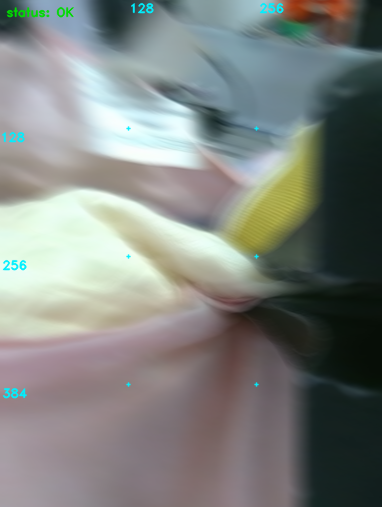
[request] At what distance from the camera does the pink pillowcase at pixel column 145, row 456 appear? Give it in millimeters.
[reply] 133 mm
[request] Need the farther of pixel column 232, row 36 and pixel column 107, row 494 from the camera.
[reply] pixel column 232, row 36
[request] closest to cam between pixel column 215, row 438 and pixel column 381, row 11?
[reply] pixel column 215, row 438
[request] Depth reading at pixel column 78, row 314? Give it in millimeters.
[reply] 114 mm
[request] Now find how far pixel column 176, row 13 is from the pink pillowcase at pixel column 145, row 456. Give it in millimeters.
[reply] 416 mm
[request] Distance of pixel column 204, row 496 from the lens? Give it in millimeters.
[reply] 131 mm
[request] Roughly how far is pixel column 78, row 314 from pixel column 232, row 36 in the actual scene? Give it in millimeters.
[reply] 878 mm
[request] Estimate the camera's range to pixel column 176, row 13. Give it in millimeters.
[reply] 376 mm
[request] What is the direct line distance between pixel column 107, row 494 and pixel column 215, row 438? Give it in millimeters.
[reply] 46 mm
